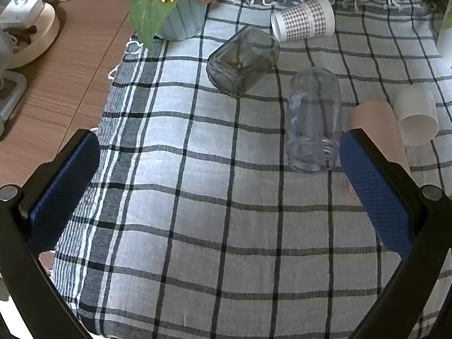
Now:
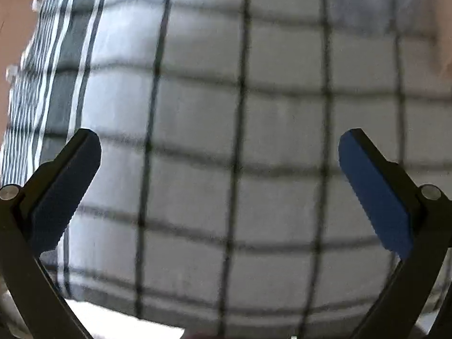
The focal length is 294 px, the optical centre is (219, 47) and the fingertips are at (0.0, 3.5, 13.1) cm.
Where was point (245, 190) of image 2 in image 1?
[228, 262]
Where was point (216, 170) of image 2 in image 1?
[211, 250]
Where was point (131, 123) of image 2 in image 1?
[161, 222]
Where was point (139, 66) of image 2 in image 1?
[167, 188]
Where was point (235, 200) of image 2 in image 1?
[222, 268]
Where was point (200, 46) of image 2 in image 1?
[204, 179]
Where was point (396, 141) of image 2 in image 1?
[327, 235]
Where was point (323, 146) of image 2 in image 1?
[277, 238]
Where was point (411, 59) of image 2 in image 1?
[338, 186]
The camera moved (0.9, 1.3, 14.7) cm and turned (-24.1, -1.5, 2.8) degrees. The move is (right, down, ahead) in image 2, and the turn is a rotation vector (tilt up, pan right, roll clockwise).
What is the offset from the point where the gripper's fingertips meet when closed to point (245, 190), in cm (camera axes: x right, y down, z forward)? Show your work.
In image 1: (228, 262)
Lens distortion: too large to triangulate
Estimated depth ≈ 17.0 cm
Right of the camera ≈ 1.7 cm
Down from the camera ≈ 9.1 cm
Offset = (right, down, depth) - fingertips = (1.7, 9.1, 17.0) - (0.0, 3.5, 13.1) = (1.7, 5.6, 3.9) cm
Would the fingertips close on that exact spot? no
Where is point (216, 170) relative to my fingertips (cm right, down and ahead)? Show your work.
In image 1: (211, 250)
Lens distortion: too large to triangulate
Estimated depth ≈ 17.6 cm
Right of the camera ≈ -0.2 cm
Down from the camera ≈ 7.9 cm
Offset = (right, down, depth) - fingertips = (-0.2, 7.9, 17.6) - (0.0, 3.5, 13.1) = (-0.2, 4.4, 4.5) cm
Would the fingertips close on that exact spot? no
